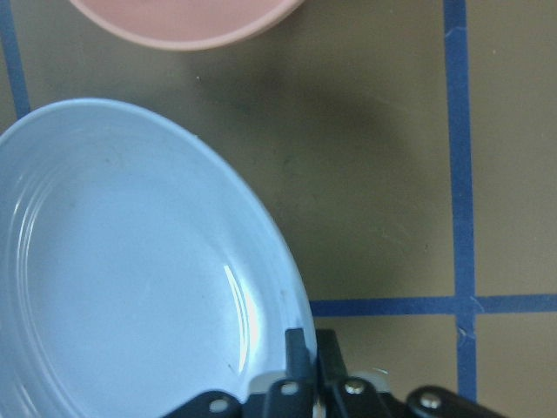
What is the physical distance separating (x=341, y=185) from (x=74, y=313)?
14.8cm

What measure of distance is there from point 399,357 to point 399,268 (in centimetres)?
5.1

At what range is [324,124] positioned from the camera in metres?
0.206

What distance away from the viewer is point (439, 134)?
0.648ft

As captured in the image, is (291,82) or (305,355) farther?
(291,82)

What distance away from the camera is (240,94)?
21.1 centimetres

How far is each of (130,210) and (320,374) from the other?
0.359 feet

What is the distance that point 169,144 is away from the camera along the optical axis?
0.548 feet

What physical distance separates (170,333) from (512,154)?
0.596 ft

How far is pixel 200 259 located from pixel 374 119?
0.356 feet

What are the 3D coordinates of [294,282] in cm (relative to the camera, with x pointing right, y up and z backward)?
(0.4, -2.8, -14.9)

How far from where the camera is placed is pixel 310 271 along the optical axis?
22.2cm

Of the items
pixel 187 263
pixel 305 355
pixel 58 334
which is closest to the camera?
pixel 305 355

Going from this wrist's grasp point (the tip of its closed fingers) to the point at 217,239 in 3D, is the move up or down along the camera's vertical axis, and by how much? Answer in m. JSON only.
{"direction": "up", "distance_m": 0.046}

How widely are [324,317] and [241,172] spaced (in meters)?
0.093

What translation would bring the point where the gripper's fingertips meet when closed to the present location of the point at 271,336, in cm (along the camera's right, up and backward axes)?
(-1.6, 0.6, -0.8)

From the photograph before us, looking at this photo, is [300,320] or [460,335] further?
[460,335]

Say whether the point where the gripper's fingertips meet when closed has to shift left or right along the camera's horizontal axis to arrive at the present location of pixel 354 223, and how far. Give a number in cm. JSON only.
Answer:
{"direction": "right", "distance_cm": 2.7}

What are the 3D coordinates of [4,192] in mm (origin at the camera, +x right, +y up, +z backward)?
(-129, 7, -186)

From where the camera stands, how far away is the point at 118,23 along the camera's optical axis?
160 mm

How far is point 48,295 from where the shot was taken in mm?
198

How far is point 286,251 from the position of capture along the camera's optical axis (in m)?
0.151

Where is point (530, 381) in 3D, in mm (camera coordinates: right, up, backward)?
(131, -93, -211)

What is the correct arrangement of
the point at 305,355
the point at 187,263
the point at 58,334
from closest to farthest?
the point at 305,355
the point at 187,263
the point at 58,334

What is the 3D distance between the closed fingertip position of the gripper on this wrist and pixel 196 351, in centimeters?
5.4

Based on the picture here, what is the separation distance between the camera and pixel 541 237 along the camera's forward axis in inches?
7.79

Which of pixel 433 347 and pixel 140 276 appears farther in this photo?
pixel 433 347
